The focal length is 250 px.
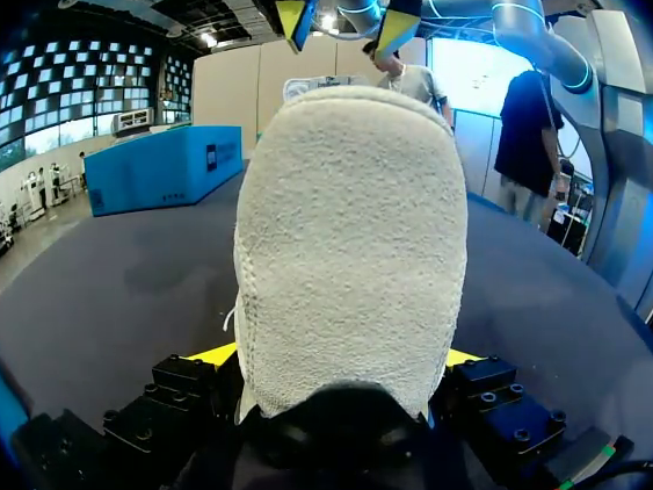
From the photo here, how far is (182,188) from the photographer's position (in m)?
0.37

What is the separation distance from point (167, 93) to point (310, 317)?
567.0cm

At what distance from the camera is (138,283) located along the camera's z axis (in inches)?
7.09

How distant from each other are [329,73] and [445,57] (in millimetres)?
1049

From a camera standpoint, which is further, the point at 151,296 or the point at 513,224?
the point at 513,224

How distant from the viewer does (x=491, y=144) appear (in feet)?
6.32

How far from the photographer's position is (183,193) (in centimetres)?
37.7

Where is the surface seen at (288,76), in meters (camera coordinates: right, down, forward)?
(-0.377, -1.608, 1.917)

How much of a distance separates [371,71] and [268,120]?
3.556 feet

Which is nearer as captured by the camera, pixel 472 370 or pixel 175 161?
pixel 472 370

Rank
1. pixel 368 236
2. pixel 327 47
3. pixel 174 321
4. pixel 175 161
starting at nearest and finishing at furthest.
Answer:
pixel 368 236 → pixel 174 321 → pixel 175 161 → pixel 327 47

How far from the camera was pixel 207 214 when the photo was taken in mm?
345

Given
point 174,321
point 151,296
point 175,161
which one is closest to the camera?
point 174,321

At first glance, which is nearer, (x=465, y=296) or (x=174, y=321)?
(x=174, y=321)

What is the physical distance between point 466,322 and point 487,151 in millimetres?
2578

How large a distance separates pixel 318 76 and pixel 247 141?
0.96 meters

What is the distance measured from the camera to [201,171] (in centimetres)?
40.6

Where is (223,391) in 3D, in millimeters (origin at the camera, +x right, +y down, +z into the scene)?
(-38, 52, 71)

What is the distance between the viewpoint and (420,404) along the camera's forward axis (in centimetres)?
6.1

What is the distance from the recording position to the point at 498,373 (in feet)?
0.19

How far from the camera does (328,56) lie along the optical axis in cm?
176.2

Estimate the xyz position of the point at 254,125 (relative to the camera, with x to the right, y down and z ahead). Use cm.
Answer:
(-72.8, -119.6, 219.0)

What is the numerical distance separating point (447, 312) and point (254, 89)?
2617 mm
